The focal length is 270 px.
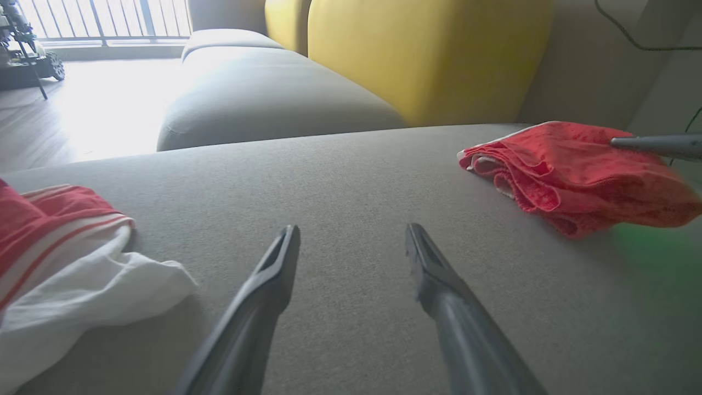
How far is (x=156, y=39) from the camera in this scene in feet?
9.281

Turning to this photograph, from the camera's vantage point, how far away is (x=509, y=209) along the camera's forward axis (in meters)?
0.267

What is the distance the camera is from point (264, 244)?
0.672ft

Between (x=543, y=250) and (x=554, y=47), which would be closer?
(x=543, y=250)

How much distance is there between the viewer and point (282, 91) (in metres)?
0.665

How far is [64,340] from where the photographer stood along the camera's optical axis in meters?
0.130

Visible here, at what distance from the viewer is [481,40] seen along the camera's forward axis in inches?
23.10

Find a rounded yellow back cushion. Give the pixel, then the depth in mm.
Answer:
(428, 55), 630 mm

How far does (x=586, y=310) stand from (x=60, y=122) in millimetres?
2060

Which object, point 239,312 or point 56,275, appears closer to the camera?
point 239,312

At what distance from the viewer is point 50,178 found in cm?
26.5

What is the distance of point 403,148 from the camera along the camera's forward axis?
0.369 m

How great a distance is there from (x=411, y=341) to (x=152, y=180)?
0.280 m

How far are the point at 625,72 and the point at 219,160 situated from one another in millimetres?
828

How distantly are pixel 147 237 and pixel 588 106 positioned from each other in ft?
2.808

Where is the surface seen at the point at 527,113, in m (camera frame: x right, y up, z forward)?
(0.497, 0.213, 0.731)

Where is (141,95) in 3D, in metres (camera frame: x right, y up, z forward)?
(-1.364, 0.623, 1.726)

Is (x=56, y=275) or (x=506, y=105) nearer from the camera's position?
(x=56, y=275)
